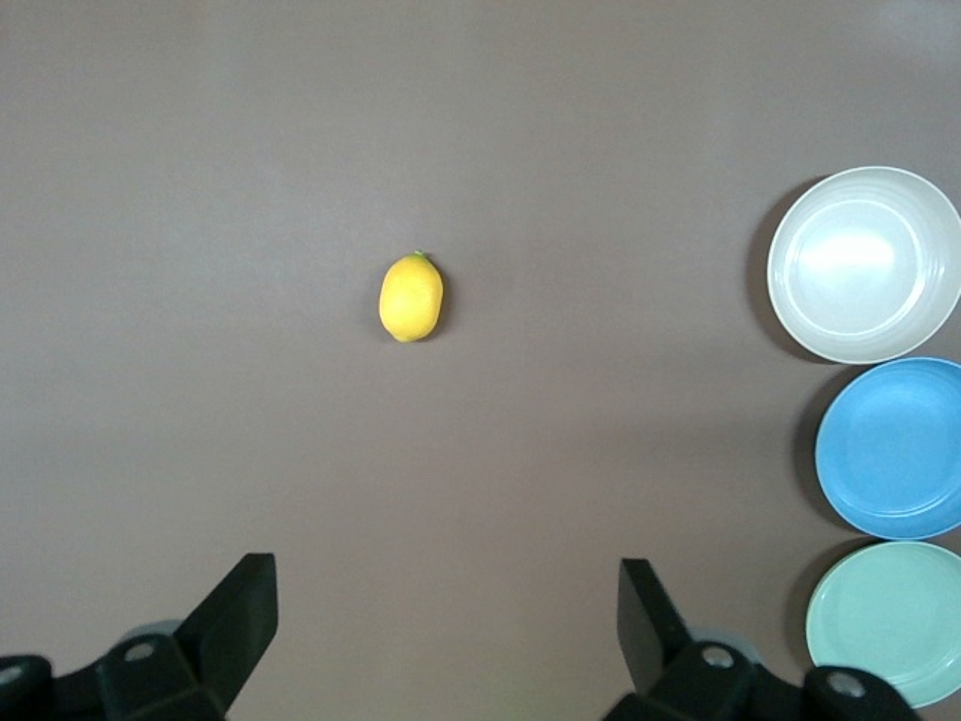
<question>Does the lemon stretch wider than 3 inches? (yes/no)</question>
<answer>No</answer>
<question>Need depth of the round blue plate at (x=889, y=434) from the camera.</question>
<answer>I'd say 24.5 inches.</answer>
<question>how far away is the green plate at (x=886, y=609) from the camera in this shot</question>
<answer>Looks like 25.5 inches.</answer>
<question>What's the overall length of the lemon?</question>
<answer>3.7 inches.</answer>
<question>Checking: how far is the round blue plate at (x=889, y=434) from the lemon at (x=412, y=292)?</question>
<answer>Approximately 20.9 inches.</answer>
